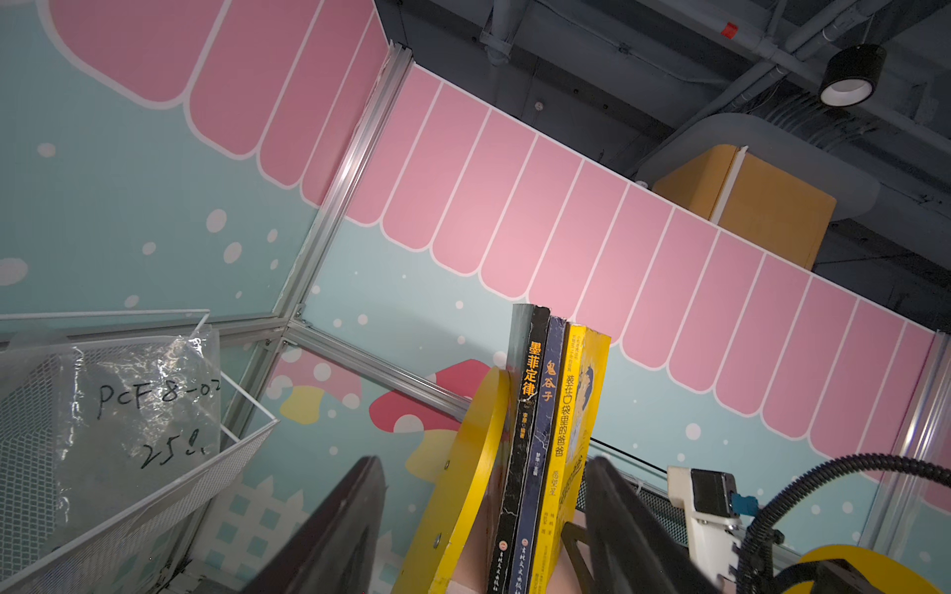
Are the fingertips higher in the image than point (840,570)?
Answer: Yes.
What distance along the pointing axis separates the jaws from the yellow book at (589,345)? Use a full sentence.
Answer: Only counting the approach direction, the yellow book at (589,345) is forward of the fingertip plane by 0.171 meters.
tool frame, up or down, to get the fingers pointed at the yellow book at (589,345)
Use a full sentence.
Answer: For pointing at the yellow book at (589,345), the required vertical shift in gripper coordinates is down.
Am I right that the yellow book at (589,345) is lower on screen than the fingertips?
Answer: No.
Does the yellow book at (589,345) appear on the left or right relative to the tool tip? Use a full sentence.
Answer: Relative to the end effector, the yellow book at (589,345) falls on the right.
